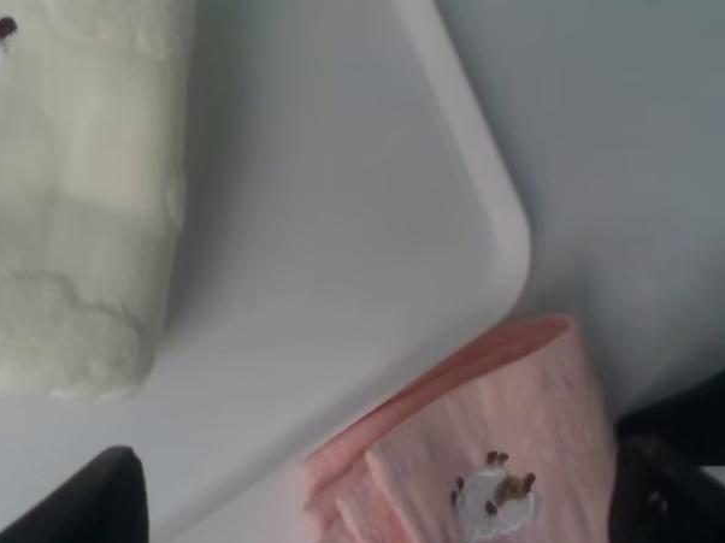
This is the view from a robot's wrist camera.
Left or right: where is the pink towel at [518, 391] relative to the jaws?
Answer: right
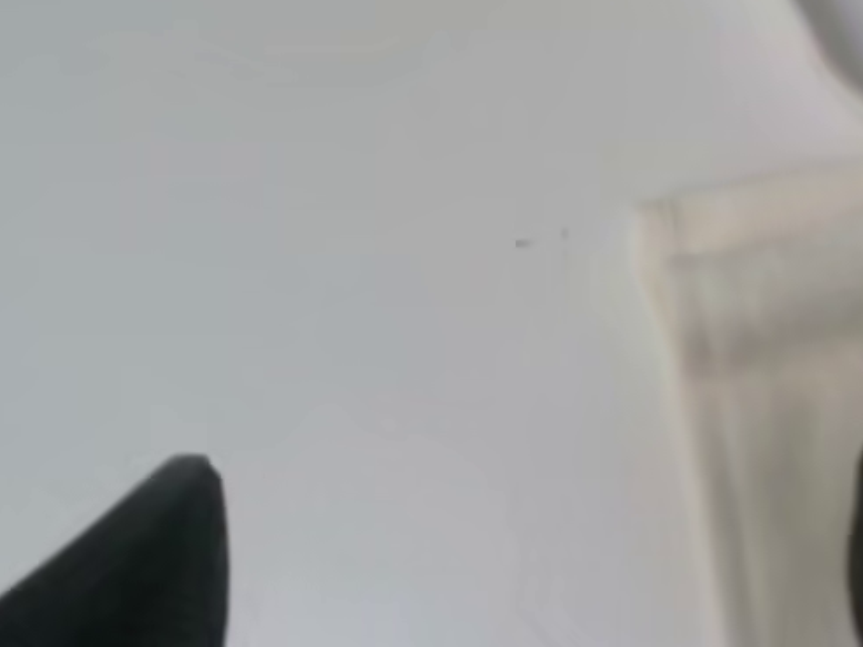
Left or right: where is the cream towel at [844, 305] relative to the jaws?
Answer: right
